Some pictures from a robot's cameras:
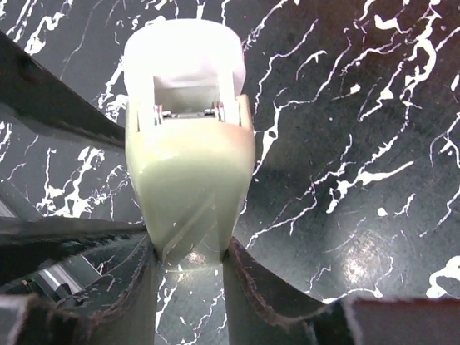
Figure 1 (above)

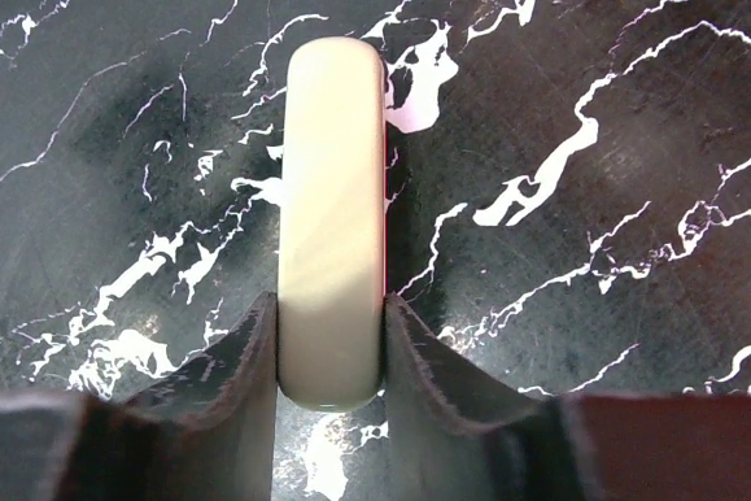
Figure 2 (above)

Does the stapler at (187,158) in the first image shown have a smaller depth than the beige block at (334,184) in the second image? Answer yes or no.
yes
